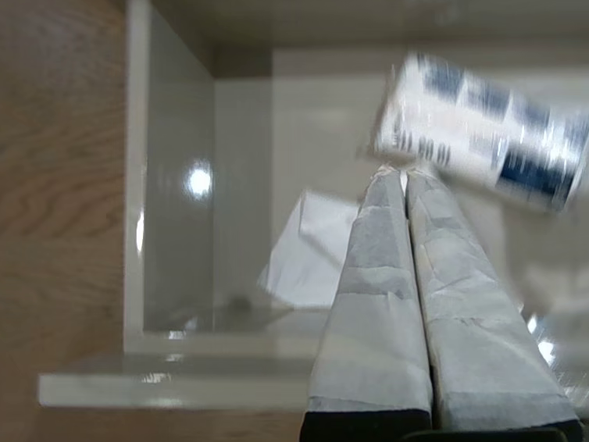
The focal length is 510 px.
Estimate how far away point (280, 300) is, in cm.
50.6
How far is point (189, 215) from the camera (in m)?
0.451
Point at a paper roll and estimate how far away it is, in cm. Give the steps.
Position in the image: (309, 254)
Edge pixels: (291, 306), (326, 194)
Size in the image = √((326 - 291)² + (306 - 194)²) = 117 px
Actual size ≈ 11.5 cm
Distance from the camera = focal length · actual size / size in the image = 510 · 11.5 / 117 = 50.1 cm
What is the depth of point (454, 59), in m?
0.518
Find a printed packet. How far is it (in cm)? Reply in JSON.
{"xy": [485, 133], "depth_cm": 46.6}
